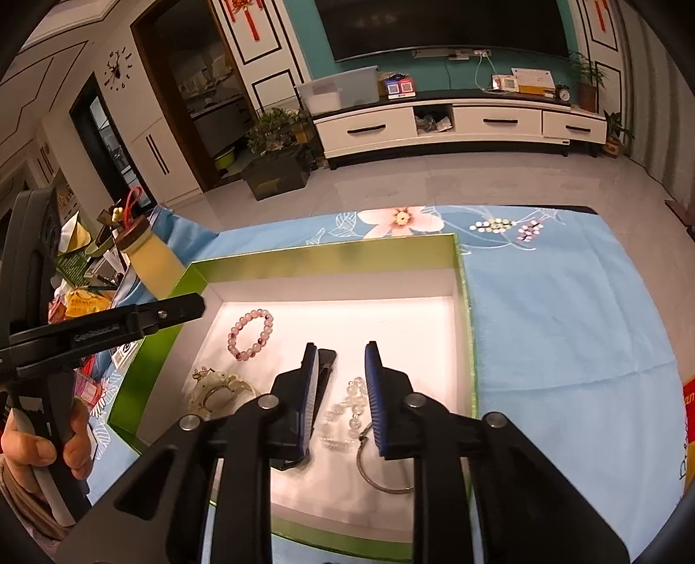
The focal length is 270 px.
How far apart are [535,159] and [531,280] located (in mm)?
1626

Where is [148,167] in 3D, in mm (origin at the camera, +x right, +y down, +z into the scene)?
(-2095, -1240, 2119)

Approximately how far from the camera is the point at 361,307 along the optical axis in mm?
253

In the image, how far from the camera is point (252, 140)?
161.4cm

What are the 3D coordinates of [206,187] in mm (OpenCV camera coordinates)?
(-1377, -955, 2318)

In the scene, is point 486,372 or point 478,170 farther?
point 478,170

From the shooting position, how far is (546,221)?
26.5 cm

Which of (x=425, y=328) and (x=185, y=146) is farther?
(x=185, y=146)

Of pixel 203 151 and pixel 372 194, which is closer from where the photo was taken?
pixel 372 194

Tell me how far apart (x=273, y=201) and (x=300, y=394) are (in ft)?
5.451

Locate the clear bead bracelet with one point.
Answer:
(345, 412)

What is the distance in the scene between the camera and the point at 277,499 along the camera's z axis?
0.476 feet

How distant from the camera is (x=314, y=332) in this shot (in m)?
0.248

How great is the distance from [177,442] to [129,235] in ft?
1.110

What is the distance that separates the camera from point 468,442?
0.063 meters

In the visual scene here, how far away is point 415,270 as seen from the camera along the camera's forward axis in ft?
0.709

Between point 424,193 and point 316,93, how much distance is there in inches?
34.96

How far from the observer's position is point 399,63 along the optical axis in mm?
1283
